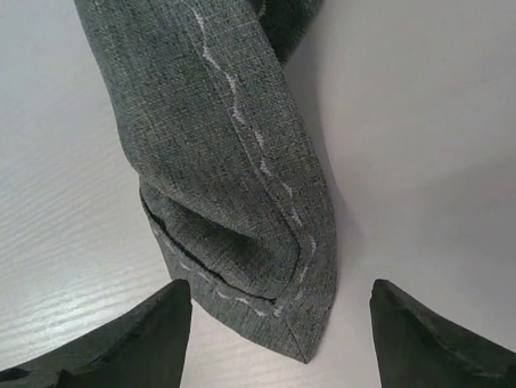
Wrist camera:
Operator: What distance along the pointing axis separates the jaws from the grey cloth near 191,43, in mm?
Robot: 70 mm.
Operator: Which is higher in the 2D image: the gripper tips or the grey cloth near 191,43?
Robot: The grey cloth near 191,43.
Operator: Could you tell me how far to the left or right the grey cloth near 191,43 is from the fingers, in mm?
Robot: Left: 30 mm.
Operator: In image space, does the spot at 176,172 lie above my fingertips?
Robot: Yes.
